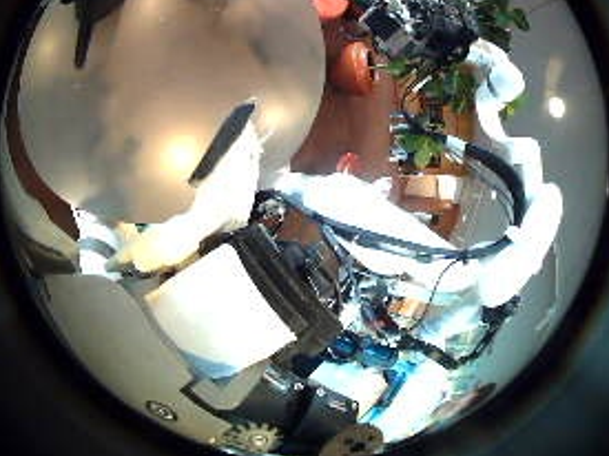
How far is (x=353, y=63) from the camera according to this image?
106.7 centimetres

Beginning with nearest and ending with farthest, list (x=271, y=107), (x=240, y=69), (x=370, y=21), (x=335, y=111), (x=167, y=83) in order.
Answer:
(x=370, y=21) → (x=167, y=83) → (x=240, y=69) → (x=271, y=107) → (x=335, y=111)

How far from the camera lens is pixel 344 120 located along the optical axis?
186.4 centimetres

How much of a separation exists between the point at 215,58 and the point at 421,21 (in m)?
0.41

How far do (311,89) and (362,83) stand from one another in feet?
4.90

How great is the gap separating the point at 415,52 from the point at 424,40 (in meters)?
0.03

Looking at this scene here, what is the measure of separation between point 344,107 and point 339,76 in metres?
0.53

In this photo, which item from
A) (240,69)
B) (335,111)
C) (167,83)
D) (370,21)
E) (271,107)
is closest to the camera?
(370,21)

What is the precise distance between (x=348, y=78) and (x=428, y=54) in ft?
5.31

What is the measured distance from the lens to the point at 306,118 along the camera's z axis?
1.381 feet

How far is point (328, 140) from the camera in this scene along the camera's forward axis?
1.74m

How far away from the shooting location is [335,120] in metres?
1.72

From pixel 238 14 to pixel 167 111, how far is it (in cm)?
28.0

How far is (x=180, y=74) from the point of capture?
156mm

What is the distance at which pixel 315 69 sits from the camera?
36.9 centimetres

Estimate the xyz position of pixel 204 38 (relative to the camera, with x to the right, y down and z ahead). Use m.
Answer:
(-0.200, -0.321, 0.140)

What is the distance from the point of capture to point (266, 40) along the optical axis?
22.0 centimetres

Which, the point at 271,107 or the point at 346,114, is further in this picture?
the point at 346,114

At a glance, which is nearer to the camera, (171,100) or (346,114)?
(171,100)

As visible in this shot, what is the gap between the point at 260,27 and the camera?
18.8cm

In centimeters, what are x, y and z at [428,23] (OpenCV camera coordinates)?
(23.8, -31.9, 9.0)

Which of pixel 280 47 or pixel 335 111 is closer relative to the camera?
pixel 280 47

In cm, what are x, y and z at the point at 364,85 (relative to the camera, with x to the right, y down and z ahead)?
(68.3, -146.0, 128.0)
